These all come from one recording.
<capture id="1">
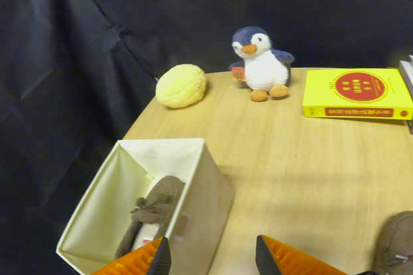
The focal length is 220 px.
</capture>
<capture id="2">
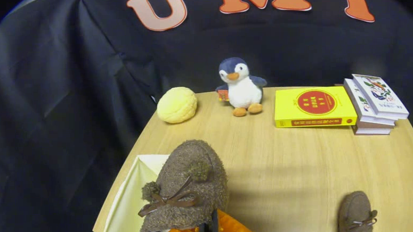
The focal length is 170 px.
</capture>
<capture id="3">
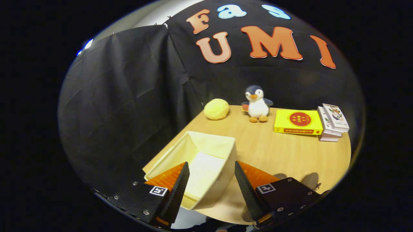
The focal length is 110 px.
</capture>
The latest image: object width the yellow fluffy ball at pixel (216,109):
0.17m
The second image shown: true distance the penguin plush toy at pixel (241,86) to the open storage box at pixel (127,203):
0.53m
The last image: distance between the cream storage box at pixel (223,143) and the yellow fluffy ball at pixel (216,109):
0.36m
